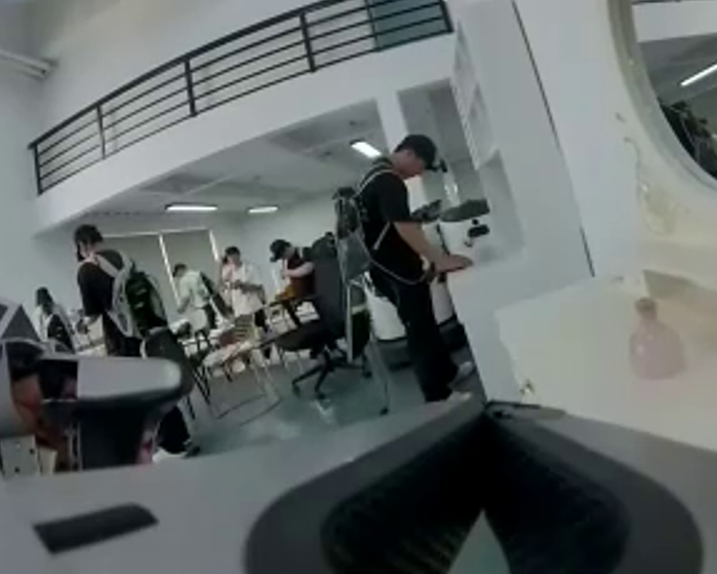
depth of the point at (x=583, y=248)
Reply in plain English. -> Looking through the camera, the point at (x=583, y=248) is about 1.356 m away.
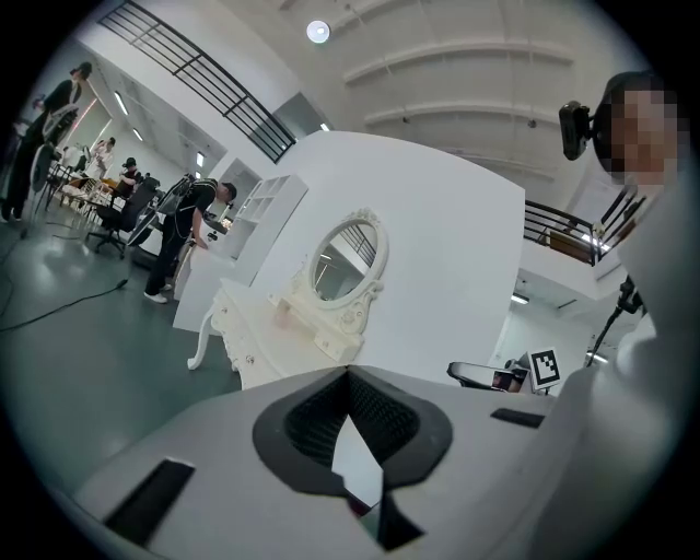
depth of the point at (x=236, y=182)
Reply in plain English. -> Looking through the camera, the point at (x=236, y=182) is about 2.959 m away.
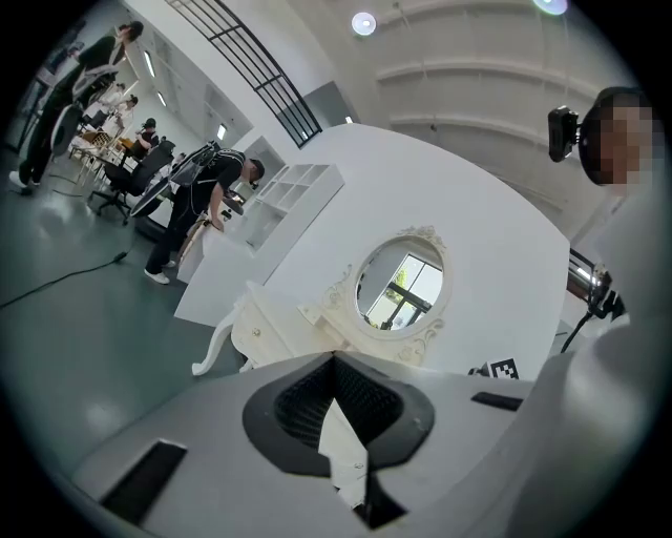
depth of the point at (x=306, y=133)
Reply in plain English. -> Looking through the camera, the point at (x=306, y=133) is about 2.924 m away.
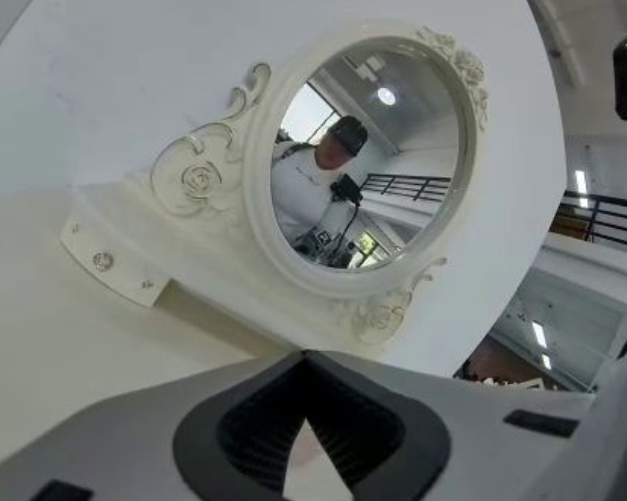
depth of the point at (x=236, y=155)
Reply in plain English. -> Looking through the camera, the point at (x=236, y=155) is about 0.361 m away.
